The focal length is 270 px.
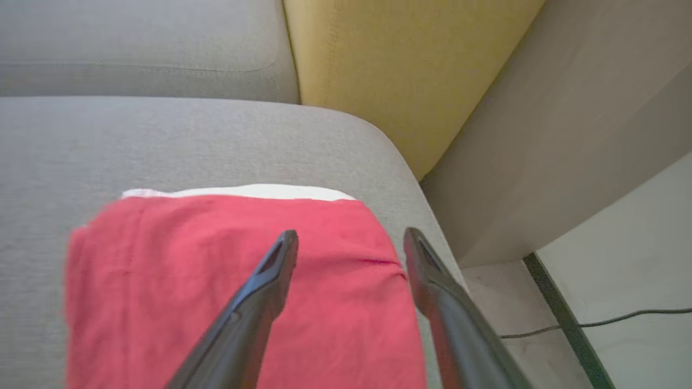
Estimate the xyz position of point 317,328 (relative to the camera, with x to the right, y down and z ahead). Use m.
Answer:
(-0.019, 0.073, 0.173)

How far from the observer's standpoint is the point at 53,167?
19.8 cm

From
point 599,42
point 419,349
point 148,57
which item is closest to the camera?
point 419,349

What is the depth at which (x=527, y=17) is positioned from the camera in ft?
1.104

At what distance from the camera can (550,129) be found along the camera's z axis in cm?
38.0

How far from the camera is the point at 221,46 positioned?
40.7 cm

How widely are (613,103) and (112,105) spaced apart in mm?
567

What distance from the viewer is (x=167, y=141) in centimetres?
24.5

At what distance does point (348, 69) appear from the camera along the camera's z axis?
0.370 m

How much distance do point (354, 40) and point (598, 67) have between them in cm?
30.5

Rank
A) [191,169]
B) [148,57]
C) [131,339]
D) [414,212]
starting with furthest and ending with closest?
[148,57] > [414,212] > [191,169] > [131,339]

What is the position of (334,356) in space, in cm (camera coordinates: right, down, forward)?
(-0.7, 8.8, 16.6)

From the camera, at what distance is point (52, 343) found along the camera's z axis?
0.134m

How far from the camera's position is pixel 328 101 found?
1.369 feet

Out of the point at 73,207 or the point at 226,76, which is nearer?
the point at 73,207

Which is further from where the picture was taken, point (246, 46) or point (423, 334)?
point (246, 46)

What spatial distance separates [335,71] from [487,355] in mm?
403

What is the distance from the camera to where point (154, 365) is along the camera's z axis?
142 mm

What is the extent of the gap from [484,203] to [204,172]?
48.6 centimetres

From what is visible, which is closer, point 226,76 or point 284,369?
point 284,369

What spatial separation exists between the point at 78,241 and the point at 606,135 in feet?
1.740

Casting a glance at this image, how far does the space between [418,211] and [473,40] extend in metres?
0.259

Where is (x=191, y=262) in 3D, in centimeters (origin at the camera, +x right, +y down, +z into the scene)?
(-10.1, 3.1, 17.2)
